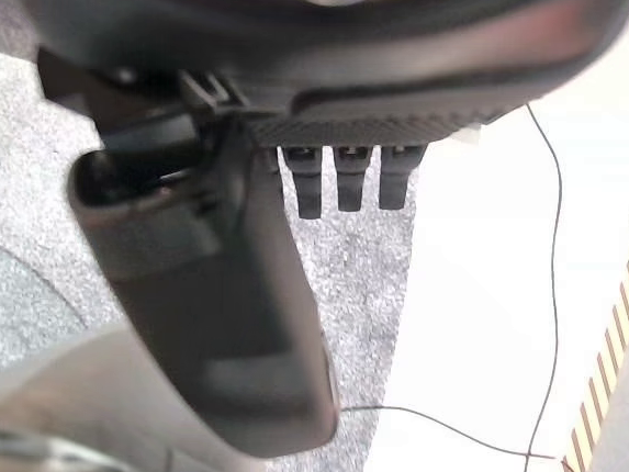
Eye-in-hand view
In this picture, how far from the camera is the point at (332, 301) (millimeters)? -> Approximately 597 millimeters.
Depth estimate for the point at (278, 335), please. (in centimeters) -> The point at (278, 335) sits about 6.6 centimeters away.
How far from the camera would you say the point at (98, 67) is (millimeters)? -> Depth: 50 millimeters.
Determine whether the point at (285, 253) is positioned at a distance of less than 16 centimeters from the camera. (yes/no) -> Yes
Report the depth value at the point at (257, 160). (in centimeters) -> Estimated at 6.6 centimeters.
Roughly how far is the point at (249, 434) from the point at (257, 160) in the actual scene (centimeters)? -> 6.0 centimeters
